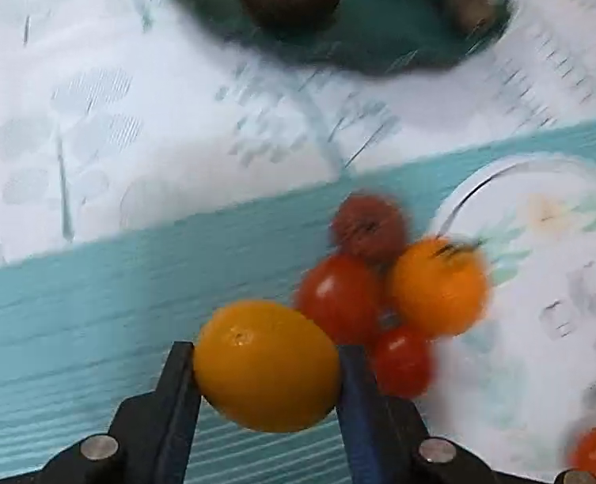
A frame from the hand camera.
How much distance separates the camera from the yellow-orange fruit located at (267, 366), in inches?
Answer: About 3.9 in
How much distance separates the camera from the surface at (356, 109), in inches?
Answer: About 9.5 in
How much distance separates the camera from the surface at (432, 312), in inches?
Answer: About 6.7 in
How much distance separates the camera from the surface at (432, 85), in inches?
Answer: About 10.1 in
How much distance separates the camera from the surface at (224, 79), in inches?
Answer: About 9.5 in
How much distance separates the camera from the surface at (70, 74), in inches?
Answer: About 9.2 in
